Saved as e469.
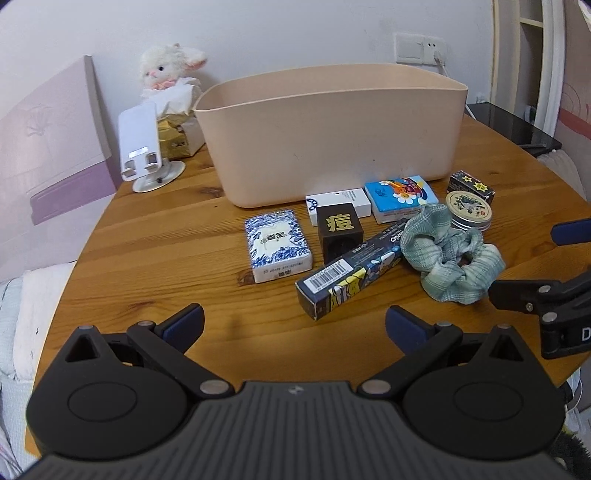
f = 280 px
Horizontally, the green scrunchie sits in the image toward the right.
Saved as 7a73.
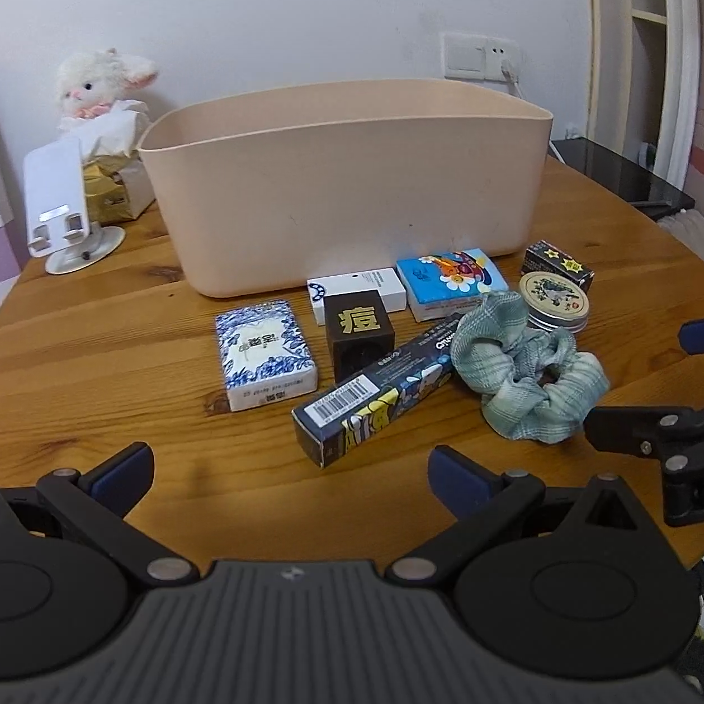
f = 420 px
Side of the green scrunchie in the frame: right.
